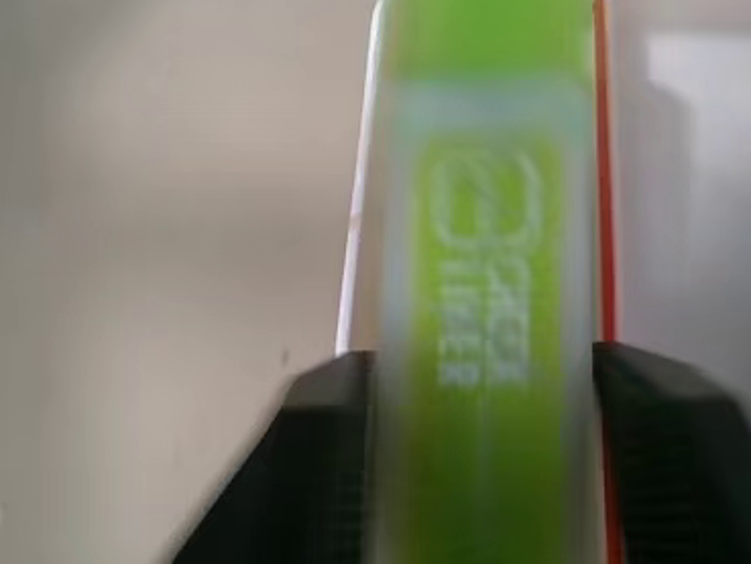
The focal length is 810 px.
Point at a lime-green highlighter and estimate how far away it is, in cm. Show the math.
Location: (485, 322)
Endpoints: (383, 305), (591, 305)
Apparent size = 591 - 383 = 208 px
True size ≈ 2.5 cm
Distance from the camera = focal length · true size / apparent size = 810 · 2.5 / 208 = 9.7 cm
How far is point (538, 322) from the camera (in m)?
0.092
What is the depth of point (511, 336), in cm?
9.2
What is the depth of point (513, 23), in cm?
10.6
